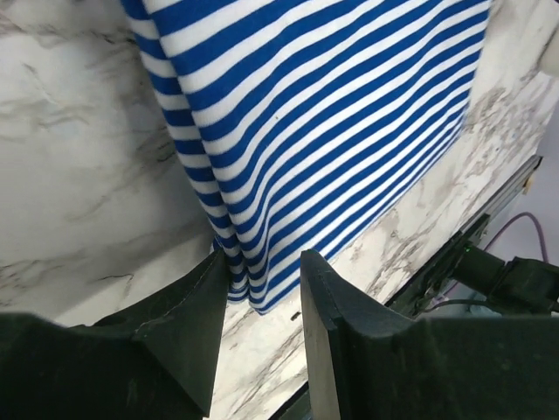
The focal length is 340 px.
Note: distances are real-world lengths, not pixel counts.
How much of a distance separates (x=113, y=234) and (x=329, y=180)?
9.7cm

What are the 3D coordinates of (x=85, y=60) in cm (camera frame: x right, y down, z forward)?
(-5.7, -4.4, 9.8)

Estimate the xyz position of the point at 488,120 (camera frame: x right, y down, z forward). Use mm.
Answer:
(226, -102, 369)

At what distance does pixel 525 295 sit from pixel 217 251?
47.9 centimetres

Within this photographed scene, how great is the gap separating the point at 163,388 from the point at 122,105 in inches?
3.45

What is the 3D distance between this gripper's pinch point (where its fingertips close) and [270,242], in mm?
9

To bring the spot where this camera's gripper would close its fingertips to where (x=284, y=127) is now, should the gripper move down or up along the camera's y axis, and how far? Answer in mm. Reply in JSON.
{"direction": "up", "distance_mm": 52}

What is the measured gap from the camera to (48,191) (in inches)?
4.22

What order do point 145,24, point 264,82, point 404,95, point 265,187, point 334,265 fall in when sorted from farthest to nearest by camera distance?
point 334,265
point 404,95
point 265,187
point 264,82
point 145,24

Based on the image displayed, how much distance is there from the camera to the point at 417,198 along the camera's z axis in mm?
328

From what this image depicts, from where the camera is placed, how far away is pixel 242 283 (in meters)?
0.151

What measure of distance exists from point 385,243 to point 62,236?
27.3cm

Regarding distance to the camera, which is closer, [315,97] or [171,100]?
[171,100]

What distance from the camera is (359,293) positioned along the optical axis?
0.306 feet

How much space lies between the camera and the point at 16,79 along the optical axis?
0.090m

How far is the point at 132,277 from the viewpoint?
144 mm

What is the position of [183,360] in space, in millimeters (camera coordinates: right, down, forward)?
(-22, 32, 75)

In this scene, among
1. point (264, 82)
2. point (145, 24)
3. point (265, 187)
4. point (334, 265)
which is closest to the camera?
point (145, 24)

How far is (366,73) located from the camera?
151 mm

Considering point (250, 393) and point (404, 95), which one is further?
point (250, 393)

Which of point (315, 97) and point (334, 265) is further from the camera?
point (334, 265)

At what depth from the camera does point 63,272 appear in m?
0.122

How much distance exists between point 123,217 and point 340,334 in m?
0.098

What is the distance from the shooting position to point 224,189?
11.4cm

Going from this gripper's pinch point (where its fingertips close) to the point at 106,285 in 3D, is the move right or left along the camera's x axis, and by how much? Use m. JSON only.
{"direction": "left", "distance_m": 0.064}

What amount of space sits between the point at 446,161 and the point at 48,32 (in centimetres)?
33.6

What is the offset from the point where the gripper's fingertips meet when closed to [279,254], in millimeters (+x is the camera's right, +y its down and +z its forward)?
(5, 0, 14)
